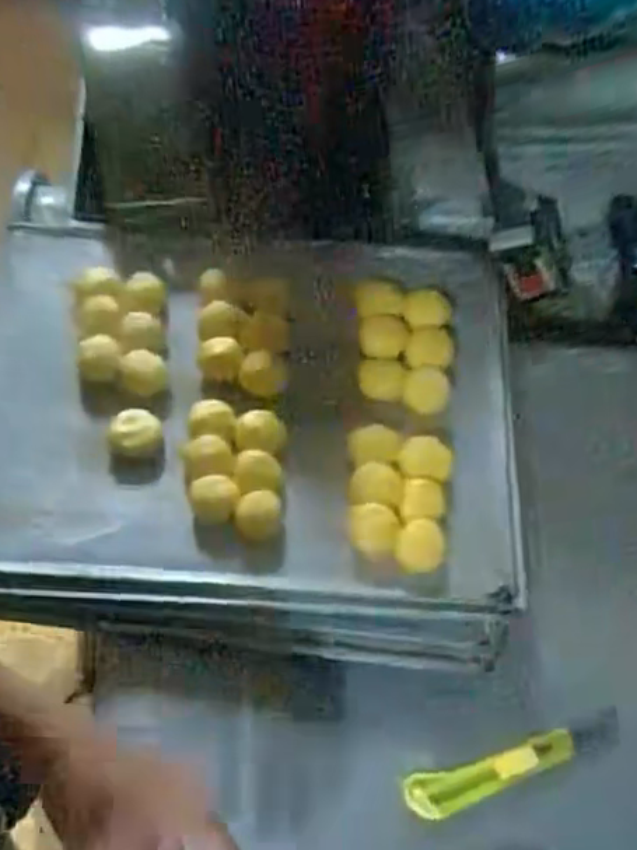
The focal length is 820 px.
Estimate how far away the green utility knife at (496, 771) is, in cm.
62.4
